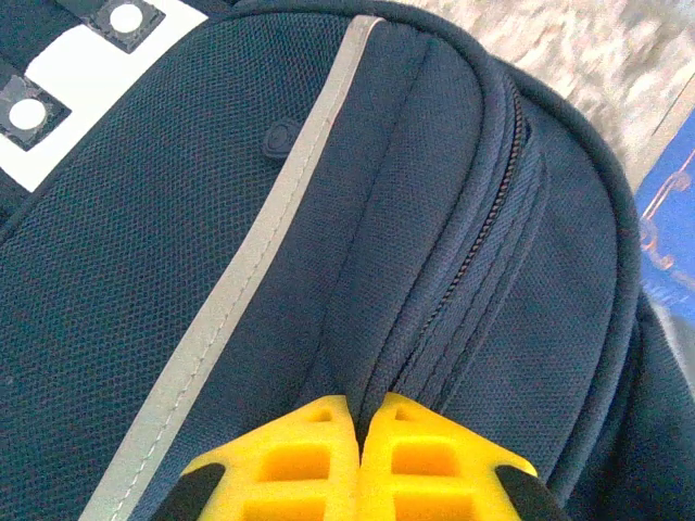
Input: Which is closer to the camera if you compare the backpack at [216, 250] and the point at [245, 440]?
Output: The point at [245, 440] is nearer the lens.
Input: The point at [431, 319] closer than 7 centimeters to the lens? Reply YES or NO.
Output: NO
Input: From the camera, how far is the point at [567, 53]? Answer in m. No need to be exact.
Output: It's roughly 0.36 meters from the lens.
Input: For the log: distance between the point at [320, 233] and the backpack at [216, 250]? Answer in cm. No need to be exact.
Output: Roughly 3 centimeters.
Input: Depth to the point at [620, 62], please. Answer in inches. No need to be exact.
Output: Its depth is about 15 inches.
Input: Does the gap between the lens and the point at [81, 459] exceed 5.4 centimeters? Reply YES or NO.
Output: YES
